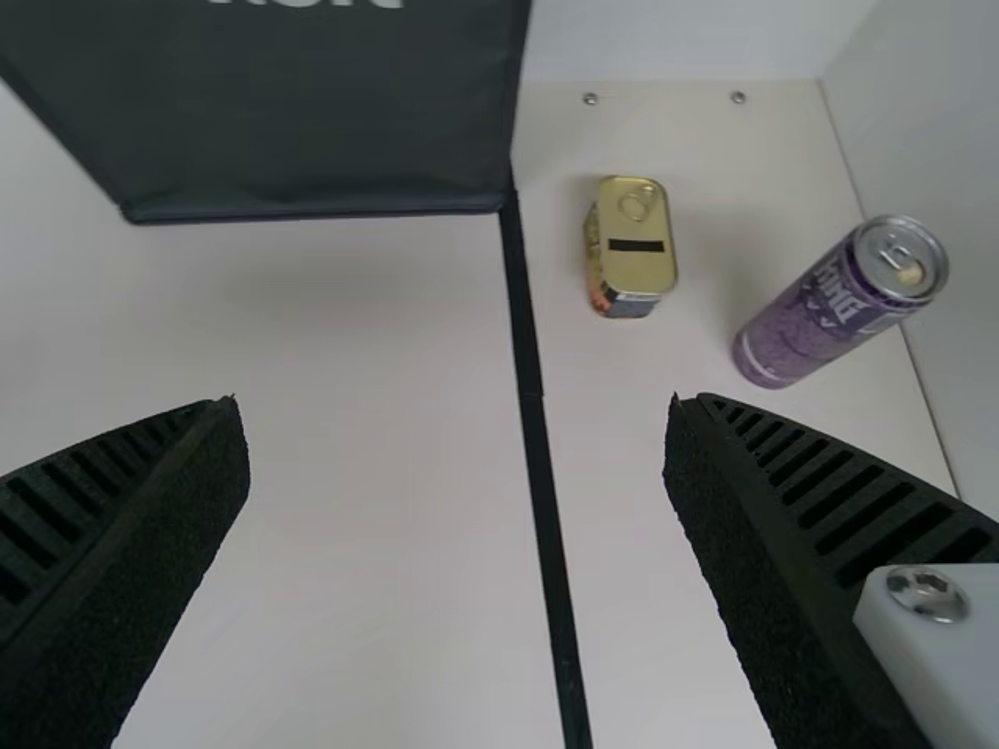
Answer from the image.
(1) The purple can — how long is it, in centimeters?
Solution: approx. 15.4 cm
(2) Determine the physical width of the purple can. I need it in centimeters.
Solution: approx. 5.5 cm
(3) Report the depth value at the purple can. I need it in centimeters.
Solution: approx. 34.9 cm
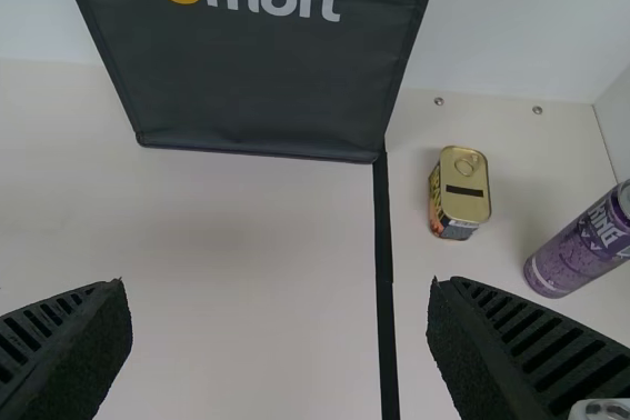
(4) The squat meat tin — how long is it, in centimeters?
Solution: approx. 10.8 cm
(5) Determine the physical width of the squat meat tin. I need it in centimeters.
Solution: approx. 6.5 cm
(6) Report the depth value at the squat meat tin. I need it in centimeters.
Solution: approx. 47.6 cm
